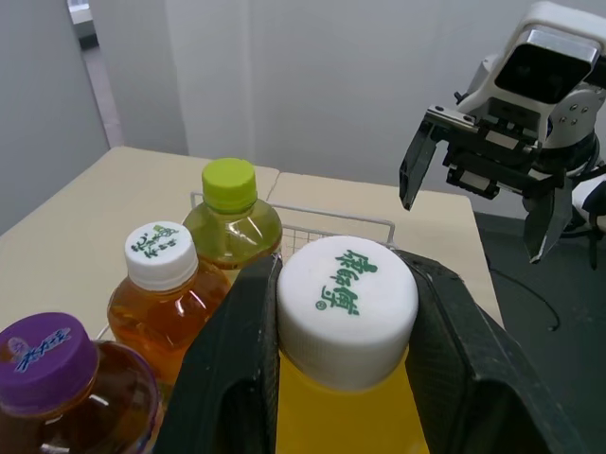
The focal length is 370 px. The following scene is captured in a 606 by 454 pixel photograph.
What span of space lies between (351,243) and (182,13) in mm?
891

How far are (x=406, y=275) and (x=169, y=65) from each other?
2.893 feet

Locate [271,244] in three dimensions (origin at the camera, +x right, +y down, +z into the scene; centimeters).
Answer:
(-2.0, 1.0, 22.9)

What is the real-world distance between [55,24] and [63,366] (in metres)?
0.931

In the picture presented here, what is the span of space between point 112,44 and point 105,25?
0.128 ft

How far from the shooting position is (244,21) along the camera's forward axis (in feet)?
3.522

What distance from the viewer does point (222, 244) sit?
0.221 metres

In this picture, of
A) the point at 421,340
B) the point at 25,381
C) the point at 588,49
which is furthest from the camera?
the point at 588,49

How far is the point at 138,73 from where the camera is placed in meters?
0.843

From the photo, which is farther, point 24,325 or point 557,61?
point 557,61

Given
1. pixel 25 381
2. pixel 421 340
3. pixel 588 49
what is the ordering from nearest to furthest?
pixel 421 340, pixel 25 381, pixel 588 49

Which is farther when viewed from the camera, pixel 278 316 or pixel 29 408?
pixel 29 408

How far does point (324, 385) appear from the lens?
0.262 feet

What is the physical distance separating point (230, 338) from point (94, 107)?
41.05 inches

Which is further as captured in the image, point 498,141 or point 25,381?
point 498,141

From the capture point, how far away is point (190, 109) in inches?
35.98

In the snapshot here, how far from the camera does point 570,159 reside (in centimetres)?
26.7

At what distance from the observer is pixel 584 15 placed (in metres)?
0.193

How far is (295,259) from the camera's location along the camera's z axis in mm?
87

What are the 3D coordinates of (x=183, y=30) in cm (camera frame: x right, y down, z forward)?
(-26.6, -43.5, 81.4)

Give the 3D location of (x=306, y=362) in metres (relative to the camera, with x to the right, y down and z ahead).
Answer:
(0.000, 0.028, 0.078)

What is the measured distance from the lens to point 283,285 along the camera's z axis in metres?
0.082

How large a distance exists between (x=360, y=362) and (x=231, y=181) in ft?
0.495
